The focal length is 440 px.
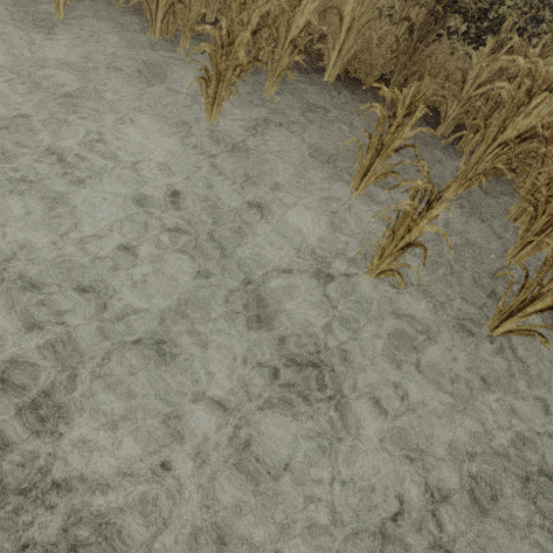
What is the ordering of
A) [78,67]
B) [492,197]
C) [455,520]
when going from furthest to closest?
[492,197] > [78,67] > [455,520]

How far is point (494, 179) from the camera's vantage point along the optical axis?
551 cm

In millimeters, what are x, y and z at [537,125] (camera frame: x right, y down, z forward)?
(2232, -1330, 3917)

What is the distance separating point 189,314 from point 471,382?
2.17 meters

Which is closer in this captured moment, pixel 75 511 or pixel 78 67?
pixel 75 511

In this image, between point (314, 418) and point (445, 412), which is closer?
point (314, 418)

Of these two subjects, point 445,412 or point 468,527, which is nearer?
point 468,527

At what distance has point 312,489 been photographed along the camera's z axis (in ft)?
9.05

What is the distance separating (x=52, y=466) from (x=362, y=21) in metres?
5.56

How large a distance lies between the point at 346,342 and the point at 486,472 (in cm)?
115

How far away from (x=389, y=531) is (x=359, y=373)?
933 mm

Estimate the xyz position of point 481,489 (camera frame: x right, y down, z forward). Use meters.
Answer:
(1.26, 1.30, 3.10)

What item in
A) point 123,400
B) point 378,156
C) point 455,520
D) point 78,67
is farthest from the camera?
point 78,67

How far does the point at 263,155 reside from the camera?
4.49 meters

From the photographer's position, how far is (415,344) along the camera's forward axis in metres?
3.63

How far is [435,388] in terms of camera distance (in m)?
3.45

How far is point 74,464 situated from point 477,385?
2837 mm

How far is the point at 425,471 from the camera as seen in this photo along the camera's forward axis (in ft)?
10.0

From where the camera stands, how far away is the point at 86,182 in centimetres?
352

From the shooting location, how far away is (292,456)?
282 centimetres

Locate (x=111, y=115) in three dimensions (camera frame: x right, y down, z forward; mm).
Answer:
(-1674, -1634, 4125)

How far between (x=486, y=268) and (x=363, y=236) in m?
1.24

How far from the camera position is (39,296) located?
2840 millimetres
